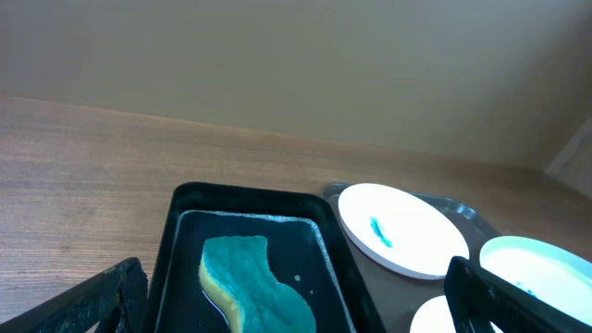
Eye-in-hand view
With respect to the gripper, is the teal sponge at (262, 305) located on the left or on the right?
Left.
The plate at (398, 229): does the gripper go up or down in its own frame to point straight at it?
Down.
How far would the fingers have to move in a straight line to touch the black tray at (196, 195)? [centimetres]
Around 28.1 centimetres.
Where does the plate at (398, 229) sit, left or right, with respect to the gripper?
Right.
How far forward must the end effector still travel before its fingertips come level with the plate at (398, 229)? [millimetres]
Around 276 millimetres.
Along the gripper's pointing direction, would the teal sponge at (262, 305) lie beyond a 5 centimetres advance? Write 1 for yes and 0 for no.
1
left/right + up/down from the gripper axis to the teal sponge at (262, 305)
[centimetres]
2.7 centimetres left and 13.5 centimetres down.
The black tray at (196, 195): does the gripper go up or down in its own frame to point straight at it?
Down.
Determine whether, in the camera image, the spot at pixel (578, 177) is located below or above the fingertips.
Above.
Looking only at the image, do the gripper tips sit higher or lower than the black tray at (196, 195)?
Lower.
